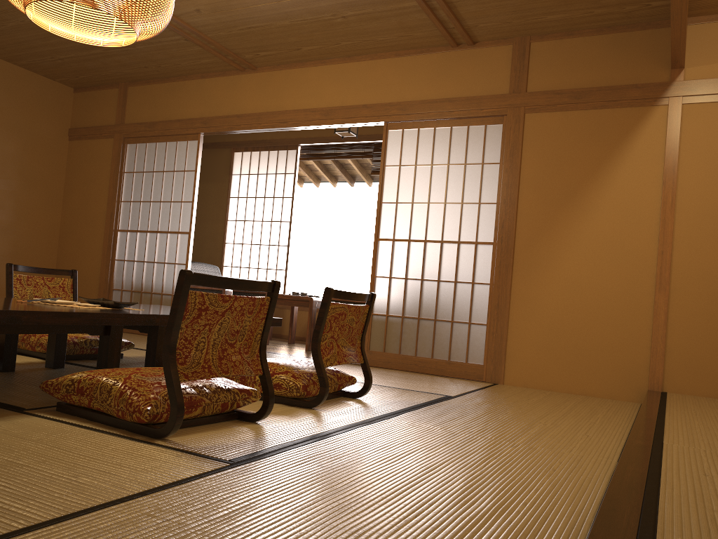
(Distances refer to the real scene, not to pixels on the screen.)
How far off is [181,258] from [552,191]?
568 cm

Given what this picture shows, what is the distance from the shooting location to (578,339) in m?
4.18

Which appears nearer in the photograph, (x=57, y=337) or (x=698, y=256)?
(x=57, y=337)

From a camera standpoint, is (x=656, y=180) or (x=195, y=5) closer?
(x=656, y=180)

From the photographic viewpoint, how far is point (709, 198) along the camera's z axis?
3894mm

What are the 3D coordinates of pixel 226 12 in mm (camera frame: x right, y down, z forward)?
(-964, -1954, 4509)

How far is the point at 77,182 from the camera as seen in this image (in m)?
6.52

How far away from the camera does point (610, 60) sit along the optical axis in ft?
13.8

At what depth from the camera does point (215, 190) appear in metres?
7.85

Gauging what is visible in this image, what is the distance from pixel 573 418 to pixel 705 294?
4.74 ft

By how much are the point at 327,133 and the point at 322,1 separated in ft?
9.65

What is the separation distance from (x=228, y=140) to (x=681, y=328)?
226 inches

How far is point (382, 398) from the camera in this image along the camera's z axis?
326cm

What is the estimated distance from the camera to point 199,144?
19.1 feet

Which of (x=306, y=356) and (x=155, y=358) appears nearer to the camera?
(x=155, y=358)

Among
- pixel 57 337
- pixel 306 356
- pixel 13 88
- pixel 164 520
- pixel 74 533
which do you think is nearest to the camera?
pixel 74 533

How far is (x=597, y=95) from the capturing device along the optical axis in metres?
4.22

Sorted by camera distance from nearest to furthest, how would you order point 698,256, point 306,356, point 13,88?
1. point 698,256
2. point 306,356
3. point 13,88

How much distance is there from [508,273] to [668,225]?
1.06 m

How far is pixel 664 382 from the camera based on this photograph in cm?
393

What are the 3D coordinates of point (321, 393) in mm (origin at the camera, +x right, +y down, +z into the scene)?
(-165, 489, 2731)

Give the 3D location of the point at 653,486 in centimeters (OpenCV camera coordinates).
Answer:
(74, 51, 156)

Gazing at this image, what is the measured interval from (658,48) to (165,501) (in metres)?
4.13
